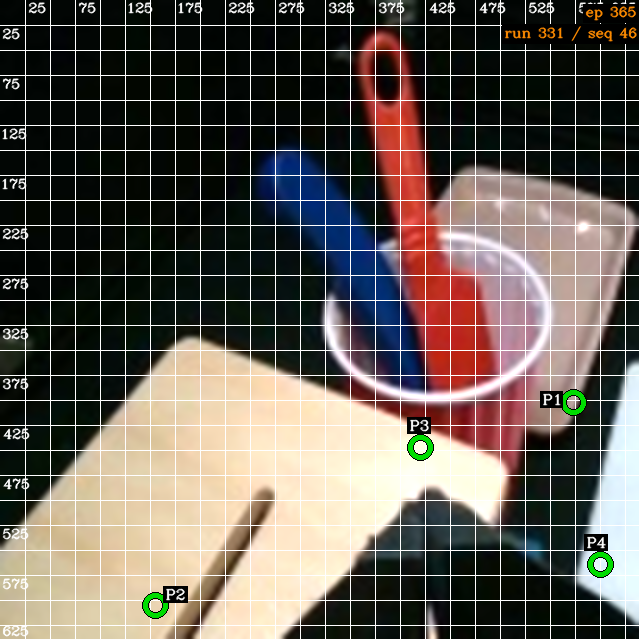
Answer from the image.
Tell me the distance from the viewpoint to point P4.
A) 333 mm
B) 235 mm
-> A) 333 mm
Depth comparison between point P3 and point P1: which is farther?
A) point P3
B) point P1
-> B) point P1
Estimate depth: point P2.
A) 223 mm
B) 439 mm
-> A) 223 mm
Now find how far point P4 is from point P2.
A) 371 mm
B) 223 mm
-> B) 223 mm
